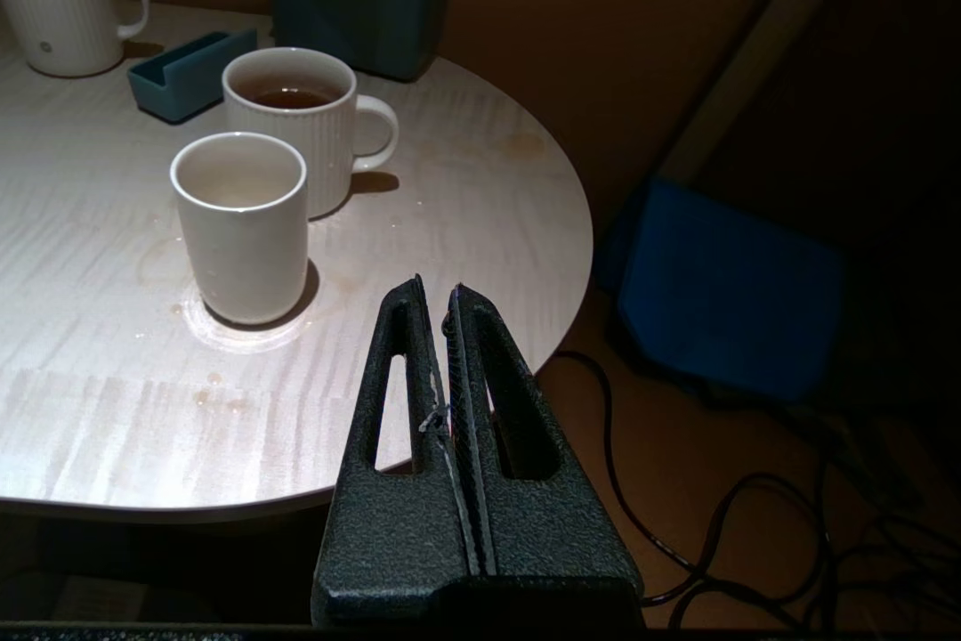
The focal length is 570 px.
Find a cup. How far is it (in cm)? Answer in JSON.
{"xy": [318, 112], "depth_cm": 36.9}
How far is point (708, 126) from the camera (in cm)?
71.7
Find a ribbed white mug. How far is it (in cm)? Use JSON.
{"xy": [73, 34], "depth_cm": 52.1}
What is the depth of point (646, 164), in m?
0.791
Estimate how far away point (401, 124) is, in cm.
55.7
